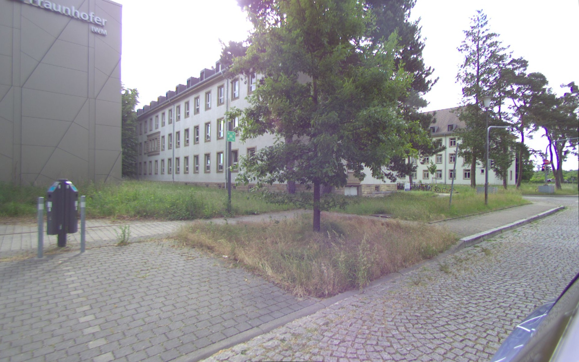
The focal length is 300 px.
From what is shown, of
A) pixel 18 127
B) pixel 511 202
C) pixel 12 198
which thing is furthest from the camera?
pixel 511 202

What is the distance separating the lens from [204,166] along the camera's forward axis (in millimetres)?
34527

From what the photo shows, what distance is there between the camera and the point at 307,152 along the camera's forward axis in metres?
6.66

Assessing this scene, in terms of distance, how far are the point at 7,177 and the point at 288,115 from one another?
13349 mm

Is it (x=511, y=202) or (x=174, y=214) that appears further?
(x=511, y=202)

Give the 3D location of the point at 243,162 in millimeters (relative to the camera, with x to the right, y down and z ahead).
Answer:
(-951, -331, 6789)

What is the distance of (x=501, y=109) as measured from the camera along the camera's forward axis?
1568 inches

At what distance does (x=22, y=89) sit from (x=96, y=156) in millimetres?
3920

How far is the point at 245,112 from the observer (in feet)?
25.0

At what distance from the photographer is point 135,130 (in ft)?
157

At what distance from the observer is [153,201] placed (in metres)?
10.9

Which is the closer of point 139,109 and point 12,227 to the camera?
point 12,227

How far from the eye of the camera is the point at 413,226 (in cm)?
789

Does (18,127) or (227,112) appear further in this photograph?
(18,127)

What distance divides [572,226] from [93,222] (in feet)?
51.0

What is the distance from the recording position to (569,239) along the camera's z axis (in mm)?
7710

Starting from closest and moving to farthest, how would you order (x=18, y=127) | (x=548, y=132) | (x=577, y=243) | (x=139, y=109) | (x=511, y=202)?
(x=577, y=243) → (x=18, y=127) → (x=511, y=202) → (x=548, y=132) → (x=139, y=109)

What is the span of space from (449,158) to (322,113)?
7119 centimetres

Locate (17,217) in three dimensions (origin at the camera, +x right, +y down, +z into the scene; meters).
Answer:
(-8.19, 1.18, 9.13)

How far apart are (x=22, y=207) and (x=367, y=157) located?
10684 millimetres

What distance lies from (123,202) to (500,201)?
19.2m

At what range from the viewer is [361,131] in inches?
327

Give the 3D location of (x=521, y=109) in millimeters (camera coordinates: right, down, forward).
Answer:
(30346, -8434, 38537)
